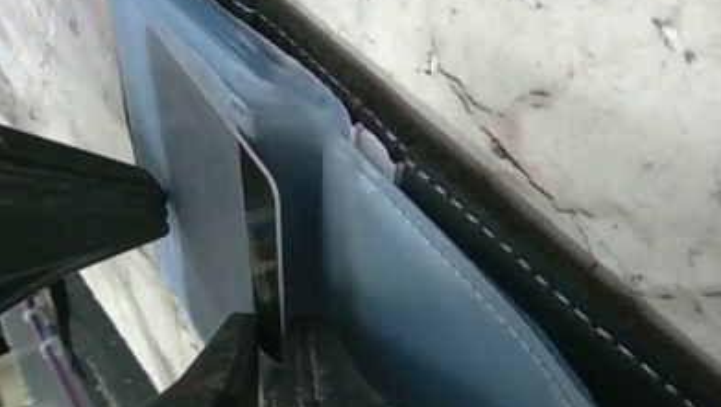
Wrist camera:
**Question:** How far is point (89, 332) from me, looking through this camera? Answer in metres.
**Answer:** 0.403 metres.

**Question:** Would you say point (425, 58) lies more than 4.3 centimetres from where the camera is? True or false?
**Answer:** True.

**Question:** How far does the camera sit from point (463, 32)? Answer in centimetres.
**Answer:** 9.8 centimetres.

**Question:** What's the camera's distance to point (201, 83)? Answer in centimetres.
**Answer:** 13.6 centimetres.

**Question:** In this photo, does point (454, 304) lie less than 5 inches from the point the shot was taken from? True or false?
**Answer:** True.

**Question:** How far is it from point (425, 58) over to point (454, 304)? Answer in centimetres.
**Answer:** 3.2 centimetres.

